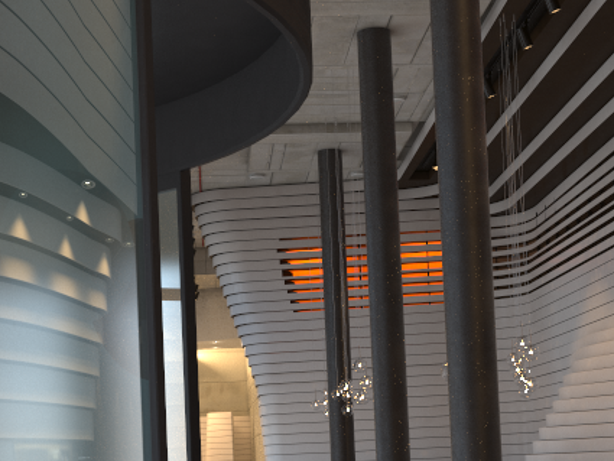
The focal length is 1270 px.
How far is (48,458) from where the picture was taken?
2541 millimetres

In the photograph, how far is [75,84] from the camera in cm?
274

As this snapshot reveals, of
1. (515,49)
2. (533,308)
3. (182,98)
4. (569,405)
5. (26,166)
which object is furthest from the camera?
(533,308)

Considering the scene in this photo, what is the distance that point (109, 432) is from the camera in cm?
265

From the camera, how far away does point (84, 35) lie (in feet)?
9.12

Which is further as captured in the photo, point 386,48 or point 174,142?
point 386,48

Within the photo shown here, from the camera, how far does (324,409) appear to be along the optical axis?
67.6 ft

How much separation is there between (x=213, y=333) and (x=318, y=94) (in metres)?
18.2

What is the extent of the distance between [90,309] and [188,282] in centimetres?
237

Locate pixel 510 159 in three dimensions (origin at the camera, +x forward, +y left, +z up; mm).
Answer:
(19806, -3117, 1061)

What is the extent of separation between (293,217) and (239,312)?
1.94 meters

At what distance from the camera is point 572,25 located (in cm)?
1435

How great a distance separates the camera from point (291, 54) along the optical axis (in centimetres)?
428

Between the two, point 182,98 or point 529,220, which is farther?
point 529,220

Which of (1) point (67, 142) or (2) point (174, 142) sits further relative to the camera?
(2) point (174, 142)

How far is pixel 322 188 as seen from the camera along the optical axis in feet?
64.2

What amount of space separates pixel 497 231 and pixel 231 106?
17.8 metres

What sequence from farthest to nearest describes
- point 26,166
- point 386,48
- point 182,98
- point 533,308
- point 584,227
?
1. point 533,308
2. point 584,227
3. point 386,48
4. point 182,98
5. point 26,166

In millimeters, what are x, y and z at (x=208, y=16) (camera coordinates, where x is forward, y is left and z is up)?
(4235, 317, 680)

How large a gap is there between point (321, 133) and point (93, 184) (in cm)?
1608

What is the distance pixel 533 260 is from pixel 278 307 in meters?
4.49

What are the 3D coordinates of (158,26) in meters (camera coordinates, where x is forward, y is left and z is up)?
(4.31, 0.49, 0.66)

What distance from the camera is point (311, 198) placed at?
22478mm
